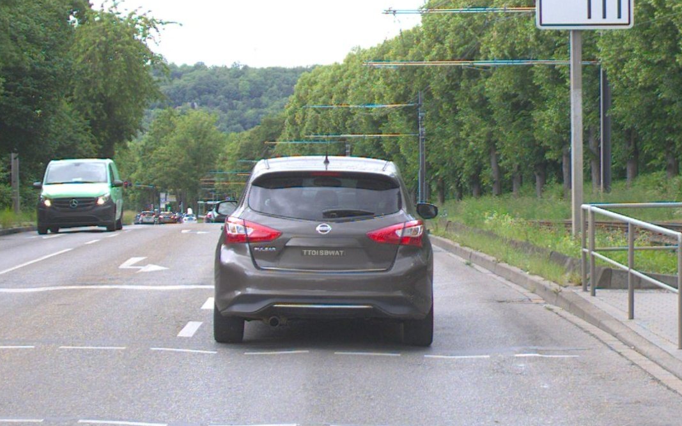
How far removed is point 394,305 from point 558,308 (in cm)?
575

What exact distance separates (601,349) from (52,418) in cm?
630

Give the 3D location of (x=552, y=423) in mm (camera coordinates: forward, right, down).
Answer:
(13181, 1274, 1257)

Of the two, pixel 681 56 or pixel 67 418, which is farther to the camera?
pixel 681 56

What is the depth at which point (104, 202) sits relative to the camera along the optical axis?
54.2 meters

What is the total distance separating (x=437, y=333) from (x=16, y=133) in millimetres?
55688

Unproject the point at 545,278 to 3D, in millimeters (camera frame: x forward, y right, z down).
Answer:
(25507, 2384, 767)

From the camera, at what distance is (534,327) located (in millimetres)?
19392

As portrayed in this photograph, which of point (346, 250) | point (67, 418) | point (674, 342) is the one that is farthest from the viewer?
point (674, 342)

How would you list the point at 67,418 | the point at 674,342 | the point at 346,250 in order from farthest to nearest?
the point at 674,342, the point at 346,250, the point at 67,418

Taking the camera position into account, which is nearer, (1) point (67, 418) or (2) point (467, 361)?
(1) point (67, 418)

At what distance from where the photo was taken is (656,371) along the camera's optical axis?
16158 millimetres

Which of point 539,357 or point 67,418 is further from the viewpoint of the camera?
point 539,357

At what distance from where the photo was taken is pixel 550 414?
13631mm

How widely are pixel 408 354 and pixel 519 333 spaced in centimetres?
213

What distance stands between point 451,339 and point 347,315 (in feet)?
3.29

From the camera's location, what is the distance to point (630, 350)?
58.0 ft

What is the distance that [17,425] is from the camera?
1242 centimetres

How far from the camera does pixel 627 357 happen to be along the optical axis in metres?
17.0

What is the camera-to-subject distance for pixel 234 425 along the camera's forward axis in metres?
12.8

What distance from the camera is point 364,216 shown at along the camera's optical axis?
1678 centimetres

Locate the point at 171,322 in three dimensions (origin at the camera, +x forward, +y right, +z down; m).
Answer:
(19.57, -1.51, 0.97)

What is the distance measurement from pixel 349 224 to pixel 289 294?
2.32 ft
